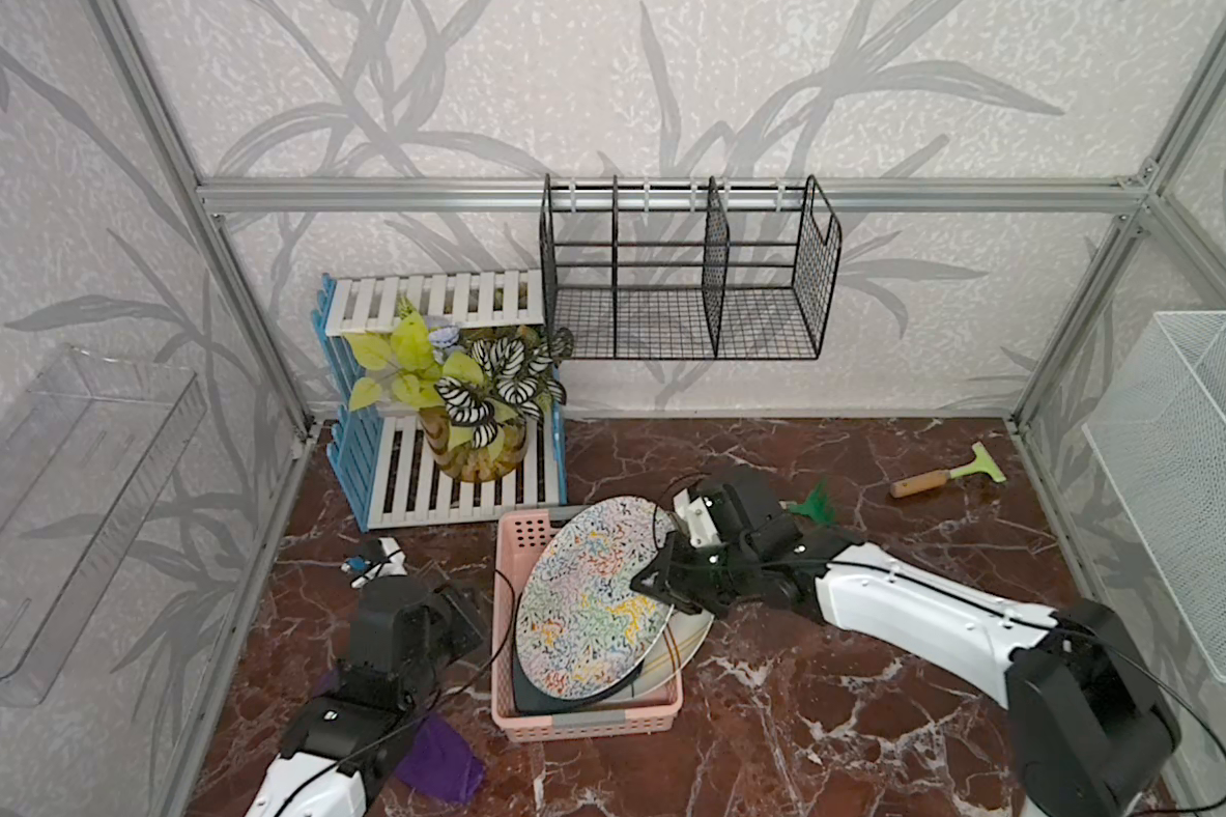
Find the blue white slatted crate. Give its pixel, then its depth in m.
(382, 474), 1.138 m
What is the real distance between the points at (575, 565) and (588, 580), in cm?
3.6
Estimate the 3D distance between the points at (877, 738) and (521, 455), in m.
0.62
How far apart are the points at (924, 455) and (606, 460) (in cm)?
49.5
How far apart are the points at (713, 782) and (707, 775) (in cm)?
1.1
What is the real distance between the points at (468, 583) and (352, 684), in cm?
19.6
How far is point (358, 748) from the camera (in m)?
0.56
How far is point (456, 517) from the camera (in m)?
1.09
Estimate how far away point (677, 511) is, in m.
0.86
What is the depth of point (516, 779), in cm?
87.0
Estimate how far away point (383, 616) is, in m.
0.60
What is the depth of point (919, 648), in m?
0.57
